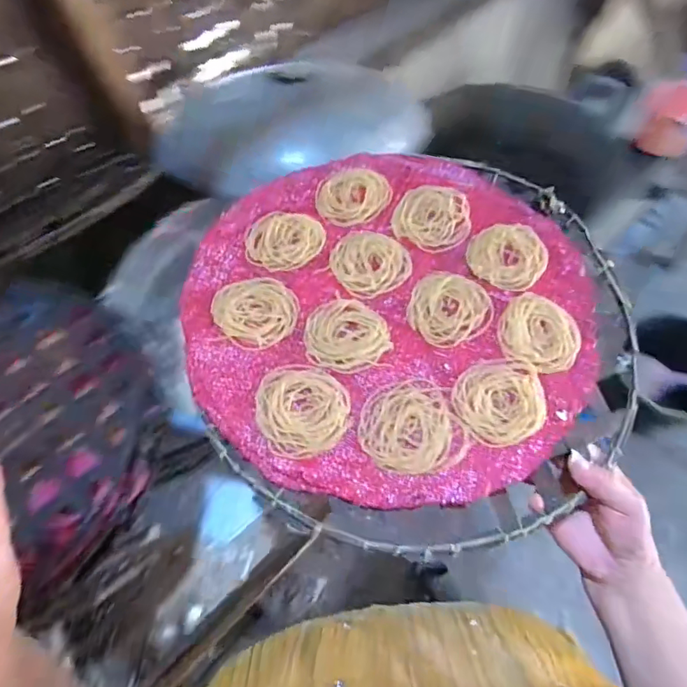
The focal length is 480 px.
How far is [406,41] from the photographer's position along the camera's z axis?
4.121 feet

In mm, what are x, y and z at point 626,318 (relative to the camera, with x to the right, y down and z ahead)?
(251, -22, 427)

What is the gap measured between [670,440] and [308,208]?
5.077 feet

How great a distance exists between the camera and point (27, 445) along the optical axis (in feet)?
1.545

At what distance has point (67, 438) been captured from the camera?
47.3cm

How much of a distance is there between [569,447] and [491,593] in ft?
3.178

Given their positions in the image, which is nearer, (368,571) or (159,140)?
(159,140)

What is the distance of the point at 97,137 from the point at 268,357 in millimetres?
724

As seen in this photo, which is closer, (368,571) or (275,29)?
(275,29)

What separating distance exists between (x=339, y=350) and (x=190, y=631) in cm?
45.0

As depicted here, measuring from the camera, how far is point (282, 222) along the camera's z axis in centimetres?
46.5

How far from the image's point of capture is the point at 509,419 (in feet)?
1.199

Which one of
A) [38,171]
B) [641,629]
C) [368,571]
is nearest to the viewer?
[641,629]

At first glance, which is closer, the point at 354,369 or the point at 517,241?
the point at 354,369

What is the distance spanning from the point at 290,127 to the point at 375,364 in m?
0.564

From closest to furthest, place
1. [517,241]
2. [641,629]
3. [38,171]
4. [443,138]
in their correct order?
[641,629] → [517,241] → [38,171] → [443,138]

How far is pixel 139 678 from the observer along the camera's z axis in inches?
22.77

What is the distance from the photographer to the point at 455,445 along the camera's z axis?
0.356m

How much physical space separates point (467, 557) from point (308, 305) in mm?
1053

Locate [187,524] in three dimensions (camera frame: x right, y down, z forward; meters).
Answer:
(-0.219, 0.254, 0.674)

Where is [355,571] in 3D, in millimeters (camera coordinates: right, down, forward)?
(31, 607, 1283)

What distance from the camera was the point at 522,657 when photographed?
0.302 meters

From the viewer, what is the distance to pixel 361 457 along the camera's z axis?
35.9 centimetres
